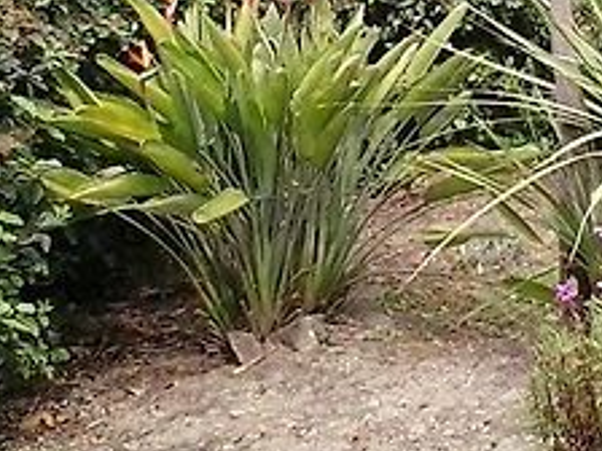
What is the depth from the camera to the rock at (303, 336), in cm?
386.3
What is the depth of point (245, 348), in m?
3.83
